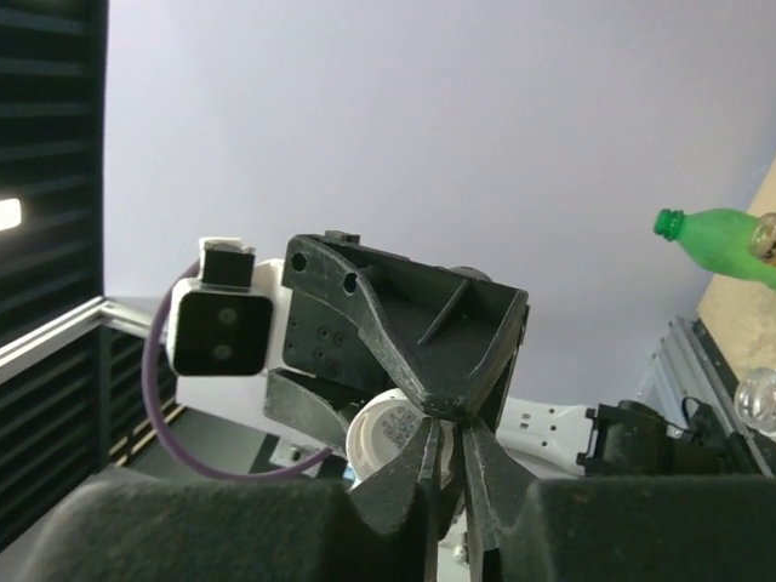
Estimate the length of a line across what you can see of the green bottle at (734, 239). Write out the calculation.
Real size ~ 5.9 cm
Endpoints: (724, 274), (742, 212)
Size in pixels = sqrt((742 - 724)**2 + (274 - 212)**2) = 65 px
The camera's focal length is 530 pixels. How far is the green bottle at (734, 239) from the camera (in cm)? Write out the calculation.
Distance from the camera = focal length * real size / size in pixels = 530 * 5.9 / 65 = 48.1 cm
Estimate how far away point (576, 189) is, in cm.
73.4
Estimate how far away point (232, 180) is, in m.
0.810
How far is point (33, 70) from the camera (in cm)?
208.2
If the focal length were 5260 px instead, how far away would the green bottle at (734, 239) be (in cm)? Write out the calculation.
Distance from the camera = focal length * real size / size in pixels = 5260 * 5.9 / 65 = 477.4 cm
